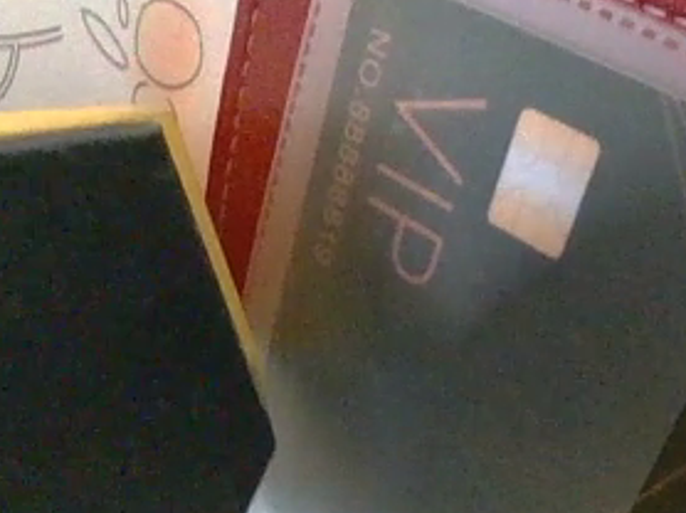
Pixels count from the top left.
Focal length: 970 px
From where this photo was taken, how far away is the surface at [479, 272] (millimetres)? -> It's about 97 millimetres away.
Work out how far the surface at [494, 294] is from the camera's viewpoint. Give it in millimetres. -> About 96 millimetres.
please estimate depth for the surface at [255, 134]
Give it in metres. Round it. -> The depth is 0.12 metres.
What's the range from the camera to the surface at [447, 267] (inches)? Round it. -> Roughly 4 inches from the viewpoint.
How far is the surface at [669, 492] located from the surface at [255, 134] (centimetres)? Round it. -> About 6 centimetres.
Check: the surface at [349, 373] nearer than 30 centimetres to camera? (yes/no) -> Yes.
